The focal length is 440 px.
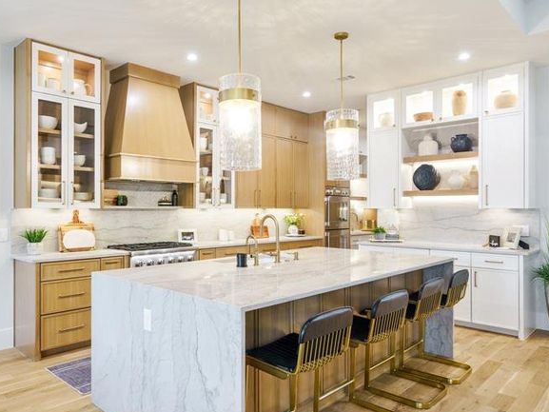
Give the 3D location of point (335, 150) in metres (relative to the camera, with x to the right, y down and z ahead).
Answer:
(0.46, -0.42, 3.45)

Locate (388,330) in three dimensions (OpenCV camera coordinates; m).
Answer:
(0.72, 0.79, 2.84)

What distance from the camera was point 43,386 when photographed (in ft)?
10.6

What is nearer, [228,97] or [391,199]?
[228,97]

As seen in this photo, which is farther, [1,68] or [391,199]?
[391,199]

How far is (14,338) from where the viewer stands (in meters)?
4.12

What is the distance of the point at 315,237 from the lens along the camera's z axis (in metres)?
6.68

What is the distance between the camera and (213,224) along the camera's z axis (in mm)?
6091

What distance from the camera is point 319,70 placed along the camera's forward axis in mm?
4987

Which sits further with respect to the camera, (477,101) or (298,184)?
(298,184)

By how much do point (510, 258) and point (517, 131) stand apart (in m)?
1.35

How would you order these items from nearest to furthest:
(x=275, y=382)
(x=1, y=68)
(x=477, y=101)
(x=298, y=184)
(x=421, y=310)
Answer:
1. (x=275, y=382)
2. (x=421, y=310)
3. (x=1, y=68)
4. (x=477, y=101)
5. (x=298, y=184)

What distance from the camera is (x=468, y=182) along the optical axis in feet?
17.8

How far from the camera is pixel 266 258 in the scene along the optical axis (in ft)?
11.5

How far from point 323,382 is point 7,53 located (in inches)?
162

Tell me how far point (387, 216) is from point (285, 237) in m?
1.45

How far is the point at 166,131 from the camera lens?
495 cm

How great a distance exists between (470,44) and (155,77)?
3230mm

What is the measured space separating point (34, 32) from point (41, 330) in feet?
8.60

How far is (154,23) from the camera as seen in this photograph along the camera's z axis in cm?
366

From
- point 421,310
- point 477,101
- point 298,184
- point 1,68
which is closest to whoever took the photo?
point 421,310

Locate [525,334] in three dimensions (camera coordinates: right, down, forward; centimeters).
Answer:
(257, 132, 471)

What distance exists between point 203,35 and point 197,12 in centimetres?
46
